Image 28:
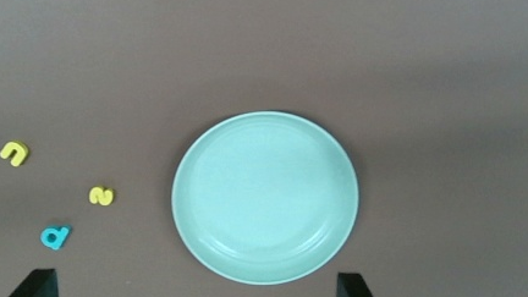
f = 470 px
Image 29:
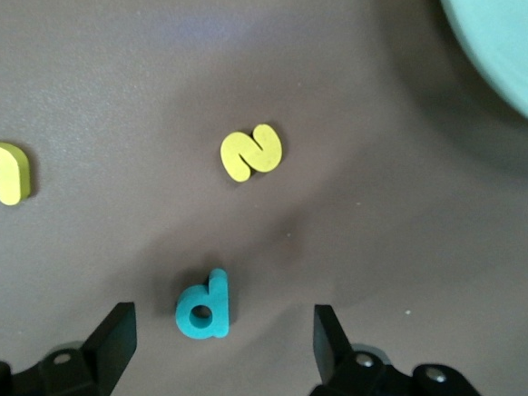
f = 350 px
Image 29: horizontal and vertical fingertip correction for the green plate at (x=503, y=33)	Right by 0.11 meters, up by 0.12 meters.
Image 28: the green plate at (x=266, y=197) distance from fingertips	0.37 meters.
